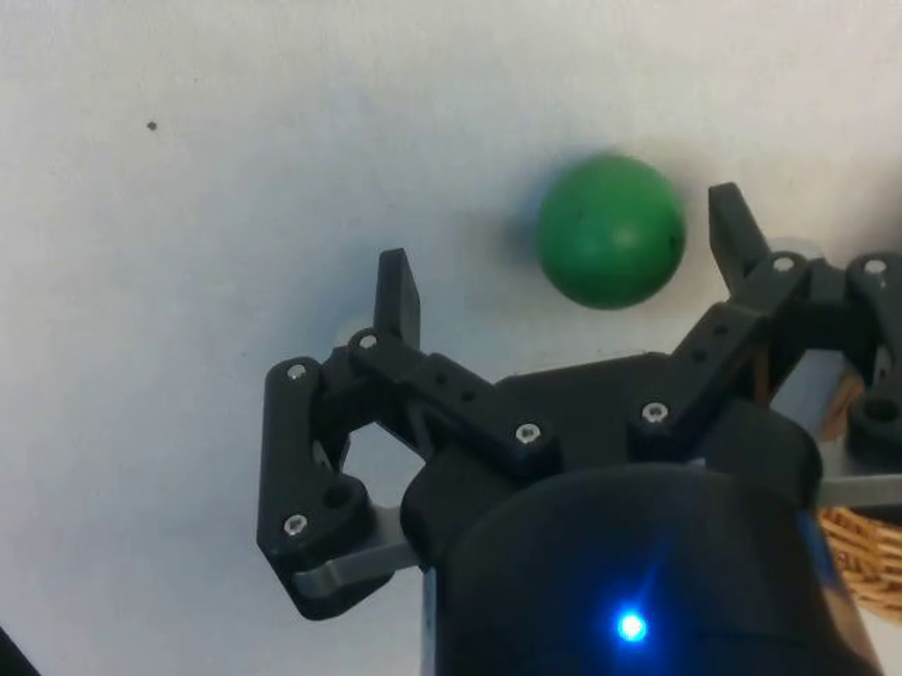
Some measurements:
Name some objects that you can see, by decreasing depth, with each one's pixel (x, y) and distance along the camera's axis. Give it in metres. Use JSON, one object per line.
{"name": "brown wicker basket", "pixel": [867, 552], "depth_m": 0.279}
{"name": "green ball", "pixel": [612, 228], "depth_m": 0.224}

